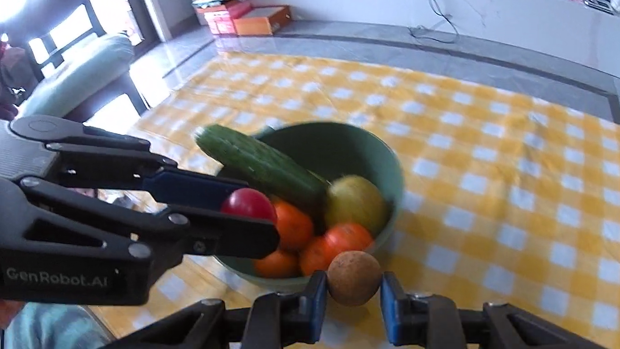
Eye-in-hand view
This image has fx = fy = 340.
Q: If the cucumber had been mistakenly moved to exactly where the small brown round fruit at (354, 278) is, which way would it need to go back in the image, right or left?
A: Left.
Q: If the two objects switched spots, which would shift left in the camera's view, the cucumber or the small brown round fruit at (354, 278)?
A: The small brown round fruit.
Q: When a scanner sweeps this picture from top to bottom, does it reach the cucumber earlier than the small brown round fruit at (354, 278)?
A: Yes.
